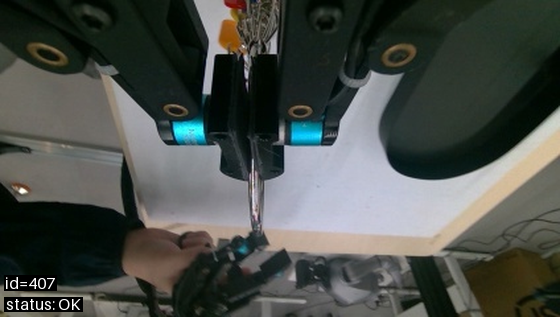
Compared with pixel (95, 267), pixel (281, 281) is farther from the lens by 195.6 cm.
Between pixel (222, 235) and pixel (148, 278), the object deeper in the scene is pixel (222, 235).
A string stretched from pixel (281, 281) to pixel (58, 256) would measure 217.0 cm.
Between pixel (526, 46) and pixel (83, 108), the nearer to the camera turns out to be pixel (526, 46).
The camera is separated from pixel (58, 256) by 32.2 cm.
